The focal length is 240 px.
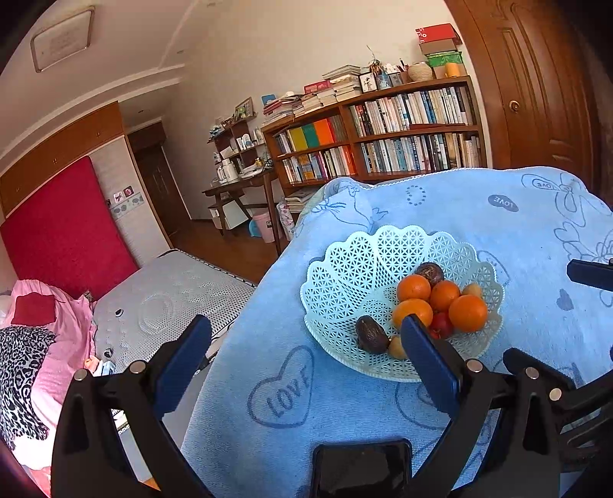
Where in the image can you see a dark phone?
(360, 471)

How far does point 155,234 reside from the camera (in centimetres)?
298.7

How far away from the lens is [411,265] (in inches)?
11.50

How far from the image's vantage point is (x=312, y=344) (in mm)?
205

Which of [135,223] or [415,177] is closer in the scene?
[415,177]

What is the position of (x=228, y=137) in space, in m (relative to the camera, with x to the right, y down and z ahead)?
(-0.890, -1.331, 2.432)

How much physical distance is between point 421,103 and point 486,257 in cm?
116.5

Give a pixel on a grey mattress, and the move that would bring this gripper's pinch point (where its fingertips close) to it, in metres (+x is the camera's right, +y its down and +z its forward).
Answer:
(172, 302), offset (-0.739, 0.254, 1.030)

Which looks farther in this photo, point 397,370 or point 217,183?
point 217,183

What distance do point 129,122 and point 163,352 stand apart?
5.053 m

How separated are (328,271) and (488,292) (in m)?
0.190

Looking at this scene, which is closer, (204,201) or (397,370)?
(397,370)

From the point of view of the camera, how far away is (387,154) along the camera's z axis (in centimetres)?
132.7

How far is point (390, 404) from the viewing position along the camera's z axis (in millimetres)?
166

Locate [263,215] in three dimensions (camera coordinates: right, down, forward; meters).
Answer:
(-0.429, -0.379, 2.463)

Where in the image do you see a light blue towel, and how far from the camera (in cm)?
(268,345), 20.8 cm

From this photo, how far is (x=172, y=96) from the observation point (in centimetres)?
301.2

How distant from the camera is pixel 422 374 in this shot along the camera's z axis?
8.2cm

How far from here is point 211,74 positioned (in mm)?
2153

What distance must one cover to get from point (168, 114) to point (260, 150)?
2888mm

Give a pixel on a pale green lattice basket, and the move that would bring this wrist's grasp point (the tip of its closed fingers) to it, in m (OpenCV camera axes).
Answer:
(344, 264), offset (0.051, -0.017, 0.165)
